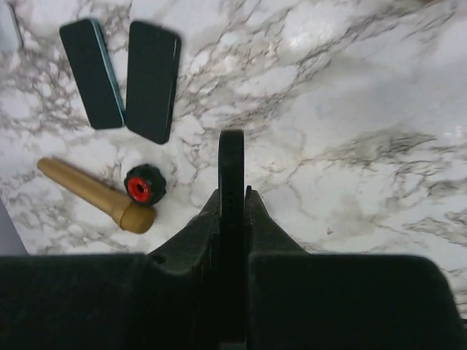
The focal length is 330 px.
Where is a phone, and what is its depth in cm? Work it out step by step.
Position in the image: (81, 36)
Edge pixels: (77, 22), (112, 128)
Size in pixels = sqrt((112 - 77)**2 + (128 - 22)**2) = 112 px
Actual size ~ 14.3 cm
Distance from the camera = focal length * actual size / size in pixels = 330 * 14.3 / 112 = 42.1 cm
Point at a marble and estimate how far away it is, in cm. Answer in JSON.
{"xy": [369, 96], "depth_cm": 31.0}
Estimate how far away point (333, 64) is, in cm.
31.4
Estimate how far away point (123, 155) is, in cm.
47.8
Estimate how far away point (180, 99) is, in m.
0.40
